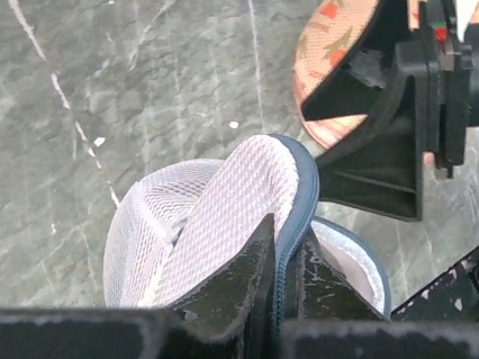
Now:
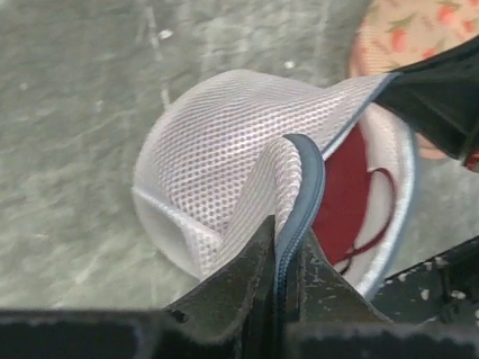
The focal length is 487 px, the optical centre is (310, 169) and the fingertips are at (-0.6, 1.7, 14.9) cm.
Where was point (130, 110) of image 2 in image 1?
[85, 222]
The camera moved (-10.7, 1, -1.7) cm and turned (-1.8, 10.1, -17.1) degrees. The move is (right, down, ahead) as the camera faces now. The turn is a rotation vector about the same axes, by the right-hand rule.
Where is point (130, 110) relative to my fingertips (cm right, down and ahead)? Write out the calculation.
Same point in image 1: (85, 222)
Lens distortion: small
Without the rotation = (85, 222) rotated by (1.8, -10.1, 17.1) degrees = (-32, 122)
Disparity in x = -32 − 130 = -162 px
Pixels from centre = -32 − 310 = -342 px
Depth = (focal length × move right − pixels from centre × move ahead) / disparity = (487 × (-10.7) − (-342) × (-1.7)) / (-162) = (-5210.9 − 581.4) / (-162) = -5792.3 / (-162) = 35.8 cm
Right of the camera = (x − centre x) × depth / focal length = (130 − 310) × 35.8 / 487 = -13.2 cm
Down from the camera = (y − centre y) × depth / focal length = (110 − 169) × 35.8 / 487 = -4.3 cm
Offset = (right, down, depth) − fingertips = (-13.2, -4.3, 35.8) − (-0.6, 1.7, 14.9) = (-12.6, -6.0, 20.9) cm
Would closing now pinch that exact spot? no
